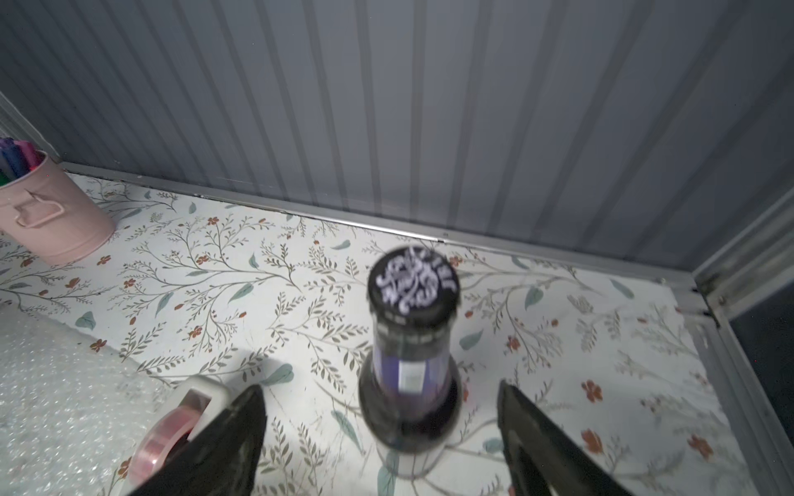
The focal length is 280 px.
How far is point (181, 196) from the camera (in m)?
0.48
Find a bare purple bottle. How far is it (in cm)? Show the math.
Location: (412, 284)
Endpoints: (374, 334), (450, 331)
Span in pixels = √((450 − 374)² + (334 − 331)²) = 76 px
True span ≈ 2.2 cm
Distance = focal length × true span ÷ span in pixels = 280 × 2.2 ÷ 76 = 8.1 cm
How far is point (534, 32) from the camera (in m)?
0.23
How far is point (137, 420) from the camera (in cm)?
25.7
